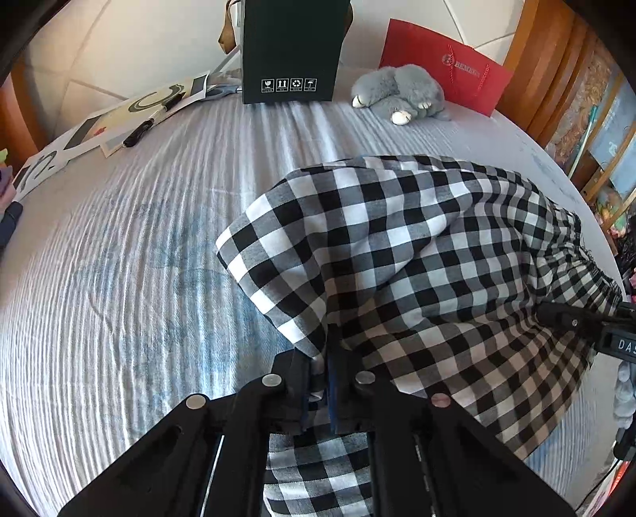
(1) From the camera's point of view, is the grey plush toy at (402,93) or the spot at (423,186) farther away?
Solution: grey plush toy at (402,93)
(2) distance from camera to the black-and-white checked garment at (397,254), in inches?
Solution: 4.7
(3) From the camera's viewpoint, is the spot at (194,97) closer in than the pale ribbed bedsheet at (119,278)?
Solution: no
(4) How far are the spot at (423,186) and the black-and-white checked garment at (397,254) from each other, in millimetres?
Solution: 38
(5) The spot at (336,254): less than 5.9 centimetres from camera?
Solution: no
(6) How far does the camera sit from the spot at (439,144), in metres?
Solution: 0.252
